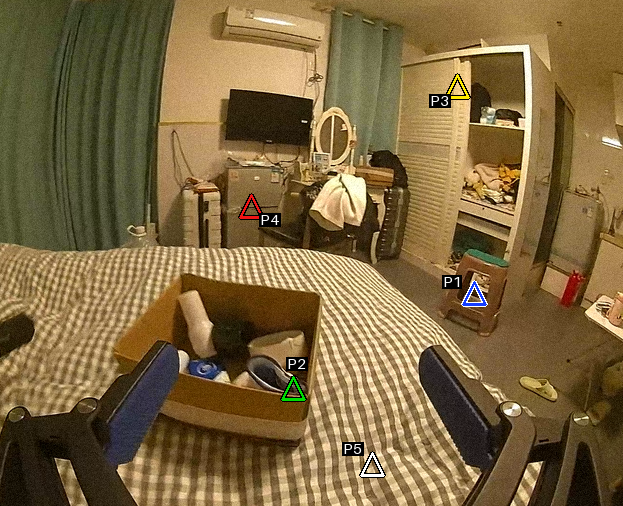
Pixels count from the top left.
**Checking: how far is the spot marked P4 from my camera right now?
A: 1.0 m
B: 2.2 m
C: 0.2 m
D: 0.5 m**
B

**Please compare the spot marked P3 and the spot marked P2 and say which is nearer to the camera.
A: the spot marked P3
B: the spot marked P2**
B

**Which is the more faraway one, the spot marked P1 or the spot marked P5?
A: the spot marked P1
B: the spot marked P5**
A

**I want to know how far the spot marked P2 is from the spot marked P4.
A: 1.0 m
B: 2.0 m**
B

